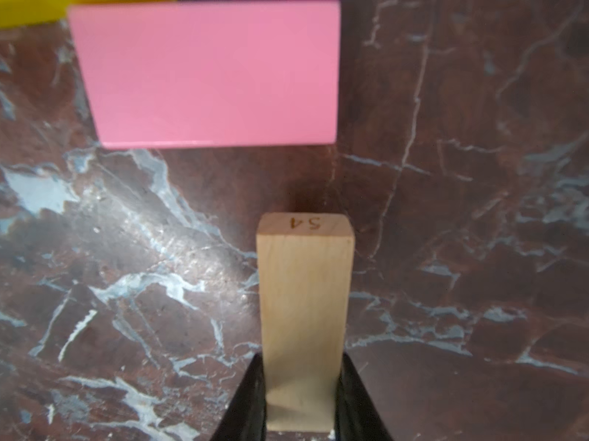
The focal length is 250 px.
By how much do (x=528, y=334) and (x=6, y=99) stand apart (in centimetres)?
20.3

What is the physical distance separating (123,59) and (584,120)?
0.435 ft

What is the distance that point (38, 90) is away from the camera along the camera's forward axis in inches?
2.90

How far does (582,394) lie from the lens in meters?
0.116

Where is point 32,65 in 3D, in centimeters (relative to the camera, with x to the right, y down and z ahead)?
(-7.4, -4.1, 7.2)

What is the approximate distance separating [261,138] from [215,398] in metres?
0.112

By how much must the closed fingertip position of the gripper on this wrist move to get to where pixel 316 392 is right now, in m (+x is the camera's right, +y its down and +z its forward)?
(0.004, 0.003, -0.013)

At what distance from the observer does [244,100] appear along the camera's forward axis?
0.199ft

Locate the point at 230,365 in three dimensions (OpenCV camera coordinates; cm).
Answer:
(-2.7, 5.8, 10.8)

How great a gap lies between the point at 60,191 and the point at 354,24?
0.104 metres

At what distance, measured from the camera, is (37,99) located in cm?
7.4

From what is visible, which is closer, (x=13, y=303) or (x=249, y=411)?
(x=249, y=411)

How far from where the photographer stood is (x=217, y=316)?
0.327 feet

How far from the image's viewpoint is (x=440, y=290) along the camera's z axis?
96 millimetres

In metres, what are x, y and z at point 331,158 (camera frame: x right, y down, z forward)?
(0.012, -0.019, 0.080)

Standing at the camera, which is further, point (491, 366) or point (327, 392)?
point (491, 366)

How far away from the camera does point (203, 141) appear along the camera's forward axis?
6.4 centimetres

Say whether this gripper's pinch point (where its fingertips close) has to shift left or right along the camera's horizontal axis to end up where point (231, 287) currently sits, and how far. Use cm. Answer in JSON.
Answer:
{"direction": "left", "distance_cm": 2.7}

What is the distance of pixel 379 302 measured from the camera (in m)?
0.098

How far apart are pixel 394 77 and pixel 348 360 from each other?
0.087 meters

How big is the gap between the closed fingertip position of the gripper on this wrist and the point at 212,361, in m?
0.040

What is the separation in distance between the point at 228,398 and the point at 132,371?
0.043m

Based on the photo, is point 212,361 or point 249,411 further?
point 212,361

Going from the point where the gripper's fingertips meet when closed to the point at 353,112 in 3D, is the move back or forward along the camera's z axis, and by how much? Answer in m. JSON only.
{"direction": "back", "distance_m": 0.020}

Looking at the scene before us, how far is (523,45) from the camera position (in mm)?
70
